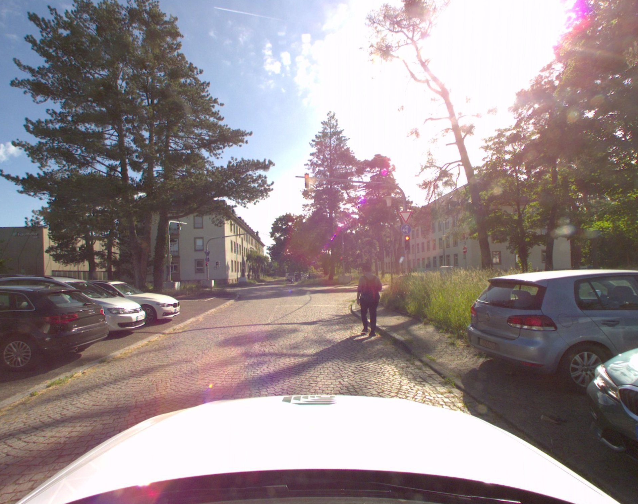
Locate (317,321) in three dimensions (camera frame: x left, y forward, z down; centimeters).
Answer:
(9, 1023, 221)

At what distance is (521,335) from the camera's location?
167 inches

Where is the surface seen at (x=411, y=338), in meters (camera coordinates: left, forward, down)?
(-1.91, 6.77, 1.80)

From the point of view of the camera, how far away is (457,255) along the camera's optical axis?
197ft

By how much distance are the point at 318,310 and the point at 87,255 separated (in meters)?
39.9

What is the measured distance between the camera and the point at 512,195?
27203mm

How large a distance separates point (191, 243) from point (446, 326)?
49161 mm

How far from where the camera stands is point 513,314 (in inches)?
172

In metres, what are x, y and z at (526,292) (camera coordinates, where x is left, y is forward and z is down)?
(-2.89, 4.69, 0.57)

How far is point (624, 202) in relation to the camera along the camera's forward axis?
60.5 ft

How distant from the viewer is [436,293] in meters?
9.87

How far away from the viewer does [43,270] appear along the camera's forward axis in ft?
161

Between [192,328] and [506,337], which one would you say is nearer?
[506,337]

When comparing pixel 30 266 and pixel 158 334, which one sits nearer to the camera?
pixel 158 334

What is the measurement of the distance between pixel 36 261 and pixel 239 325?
189ft

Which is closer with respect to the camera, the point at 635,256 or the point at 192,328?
the point at 192,328

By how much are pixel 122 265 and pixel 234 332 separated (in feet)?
165

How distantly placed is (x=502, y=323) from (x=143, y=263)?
80.1ft

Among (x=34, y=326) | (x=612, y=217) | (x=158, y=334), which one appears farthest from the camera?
(x=612, y=217)

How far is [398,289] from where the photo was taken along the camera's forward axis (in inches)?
526

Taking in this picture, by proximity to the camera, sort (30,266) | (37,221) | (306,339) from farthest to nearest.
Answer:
(30,266) > (37,221) > (306,339)

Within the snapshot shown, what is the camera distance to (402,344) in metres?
6.74

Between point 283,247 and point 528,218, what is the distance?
37.7m
